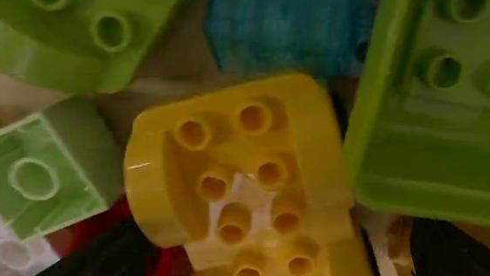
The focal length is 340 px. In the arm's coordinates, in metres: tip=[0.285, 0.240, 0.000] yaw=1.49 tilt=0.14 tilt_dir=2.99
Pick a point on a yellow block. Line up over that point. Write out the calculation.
Yellow block: pixel (251, 180)
Going straight down, the gripper lands at: (281, 229)
Error right in the image: about -0.007 m
Error up in the image: about 0.021 m
Image right, in the arm's axes = (cos(yaw), sin(yaw)) = (cos(1.49), sin(1.49)) = (0.081, 0.997)
Image up, in the arm's axes = (-sin(yaw), cos(yaw)) = (-0.997, 0.081)
Move = error right * image right + error up * image up = -0.007 * (0.081, 0.997) + 0.021 * (-0.997, 0.081) = (-0.022, -0.005) m
Goal = tip + move = (0.285, 0.240) + (-0.022, -0.005) = (0.263, 0.235) m
Distance to move = sqrt((-0.022)^2 + (-0.005)^2) = 0.023 m
Lined up already (within 0.02 m)? 0.023 >= 0.02, so no
